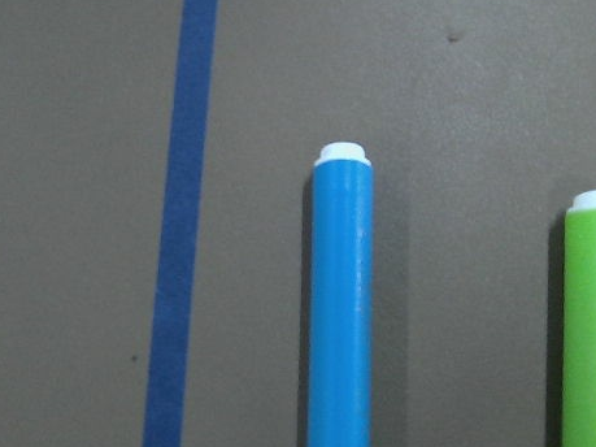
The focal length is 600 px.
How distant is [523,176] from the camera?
17.1cm

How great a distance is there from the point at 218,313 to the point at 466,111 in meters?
0.091

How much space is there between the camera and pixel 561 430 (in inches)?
6.20

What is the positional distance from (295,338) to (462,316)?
1.80 inches

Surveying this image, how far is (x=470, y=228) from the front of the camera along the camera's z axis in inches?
6.61

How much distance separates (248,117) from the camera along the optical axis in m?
0.174

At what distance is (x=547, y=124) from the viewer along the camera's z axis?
0.574 feet

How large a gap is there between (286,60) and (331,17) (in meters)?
0.019

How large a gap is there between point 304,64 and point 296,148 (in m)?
0.026

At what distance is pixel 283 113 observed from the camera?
0.174 m

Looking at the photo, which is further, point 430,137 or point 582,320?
point 430,137

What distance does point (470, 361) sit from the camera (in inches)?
6.32

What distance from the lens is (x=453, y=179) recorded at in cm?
17.1

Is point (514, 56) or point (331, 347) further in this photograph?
point (514, 56)

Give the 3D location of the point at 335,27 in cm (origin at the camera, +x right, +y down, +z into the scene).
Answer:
(1.1, -5.7, 18.0)

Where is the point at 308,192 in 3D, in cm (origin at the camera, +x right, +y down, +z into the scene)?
(0.3, -0.9, 17.0)

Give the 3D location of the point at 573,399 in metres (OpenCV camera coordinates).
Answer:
(0.069, 0.044, 0.151)

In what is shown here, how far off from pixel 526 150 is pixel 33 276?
0.143 meters

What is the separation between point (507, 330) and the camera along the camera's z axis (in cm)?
16.2

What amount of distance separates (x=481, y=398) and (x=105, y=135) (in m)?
0.127

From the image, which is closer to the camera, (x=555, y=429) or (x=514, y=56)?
(x=555, y=429)
